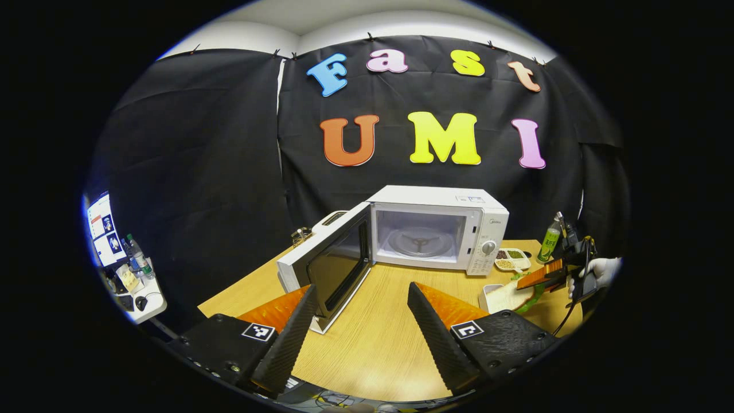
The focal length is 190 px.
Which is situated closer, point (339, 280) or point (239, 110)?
point (339, 280)

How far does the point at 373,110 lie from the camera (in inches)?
30.01

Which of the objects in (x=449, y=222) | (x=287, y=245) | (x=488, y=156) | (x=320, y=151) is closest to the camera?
(x=449, y=222)

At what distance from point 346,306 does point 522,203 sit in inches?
35.61

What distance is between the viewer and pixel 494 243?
1.272ft

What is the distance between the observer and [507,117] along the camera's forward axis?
0.579 metres

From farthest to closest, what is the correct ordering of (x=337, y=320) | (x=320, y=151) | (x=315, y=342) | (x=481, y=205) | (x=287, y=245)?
(x=287, y=245) > (x=320, y=151) > (x=481, y=205) > (x=337, y=320) > (x=315, y=342)

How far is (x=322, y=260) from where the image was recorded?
1.001ft

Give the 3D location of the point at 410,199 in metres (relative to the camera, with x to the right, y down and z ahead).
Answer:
(0.125, -0.037, 0.509)

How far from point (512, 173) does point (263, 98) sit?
4.432 ft

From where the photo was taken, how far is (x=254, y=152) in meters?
0.772

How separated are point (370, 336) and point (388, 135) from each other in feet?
2.817

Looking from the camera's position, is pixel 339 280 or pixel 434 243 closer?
pixel 339 280

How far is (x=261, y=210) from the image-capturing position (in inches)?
33.91

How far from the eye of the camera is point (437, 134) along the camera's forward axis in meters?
0.727

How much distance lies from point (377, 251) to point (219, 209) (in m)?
0.771

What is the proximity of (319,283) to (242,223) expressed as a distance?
736 mm

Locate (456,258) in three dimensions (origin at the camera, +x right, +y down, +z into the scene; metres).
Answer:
(0.276, 0.168, 0.497)

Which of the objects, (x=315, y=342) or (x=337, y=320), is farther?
(x=337, y=320)

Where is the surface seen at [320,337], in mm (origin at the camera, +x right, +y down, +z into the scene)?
(-101, 315, 300)

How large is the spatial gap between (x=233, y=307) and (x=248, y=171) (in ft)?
2.348

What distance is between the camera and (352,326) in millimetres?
339

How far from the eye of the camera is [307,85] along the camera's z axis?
75.7 cm
